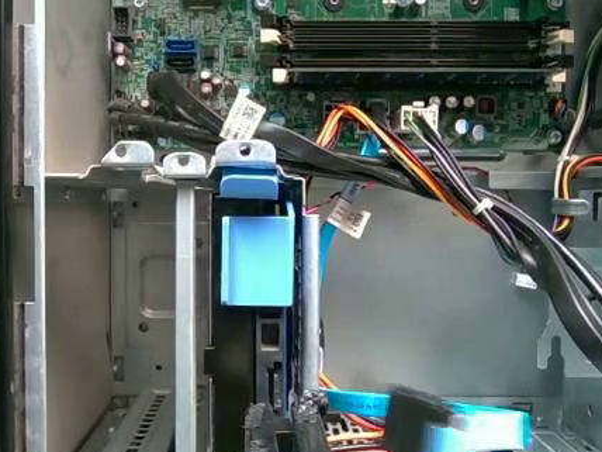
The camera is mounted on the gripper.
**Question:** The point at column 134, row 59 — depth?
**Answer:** 11.4 in

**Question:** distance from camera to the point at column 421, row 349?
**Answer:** 13.0 in

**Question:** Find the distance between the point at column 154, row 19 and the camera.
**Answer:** 11.4 in

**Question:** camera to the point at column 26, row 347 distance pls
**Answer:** 5.8 in

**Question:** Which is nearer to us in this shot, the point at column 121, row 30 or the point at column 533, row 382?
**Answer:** The point at column 121, row 30

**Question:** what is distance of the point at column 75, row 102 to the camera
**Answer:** 9.3 in

